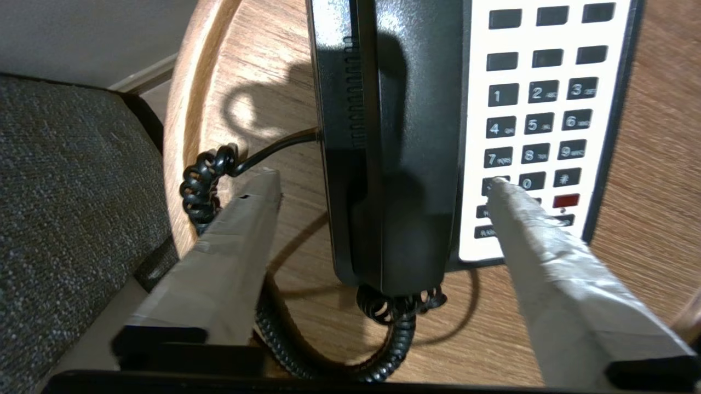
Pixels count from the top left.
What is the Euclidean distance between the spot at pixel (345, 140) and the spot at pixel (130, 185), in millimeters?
451 mm
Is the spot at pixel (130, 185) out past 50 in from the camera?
Nope
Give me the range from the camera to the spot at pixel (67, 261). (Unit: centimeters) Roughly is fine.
35 cm
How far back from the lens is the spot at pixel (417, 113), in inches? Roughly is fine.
5 in
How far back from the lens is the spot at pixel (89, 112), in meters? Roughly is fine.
0.48 m
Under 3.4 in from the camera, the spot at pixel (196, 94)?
Nope
